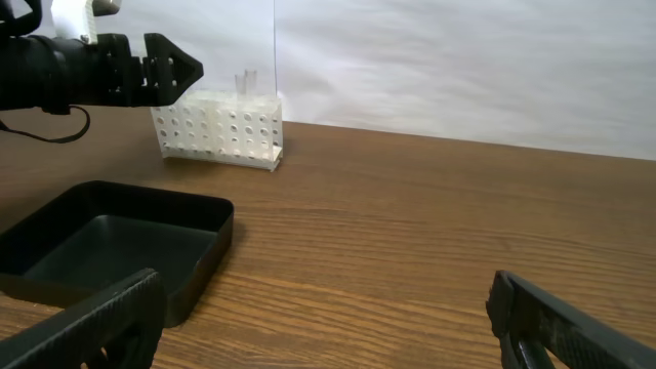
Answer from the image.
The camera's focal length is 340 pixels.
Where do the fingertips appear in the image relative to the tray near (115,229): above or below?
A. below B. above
A. below
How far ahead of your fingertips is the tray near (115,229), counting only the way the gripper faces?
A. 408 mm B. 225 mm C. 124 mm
B. 225 mm
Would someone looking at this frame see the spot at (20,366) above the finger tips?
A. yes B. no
B. no
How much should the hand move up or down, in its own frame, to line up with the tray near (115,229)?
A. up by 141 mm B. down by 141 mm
B. down by 141 mm
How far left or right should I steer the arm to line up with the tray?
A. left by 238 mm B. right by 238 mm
A. left by 238 mm
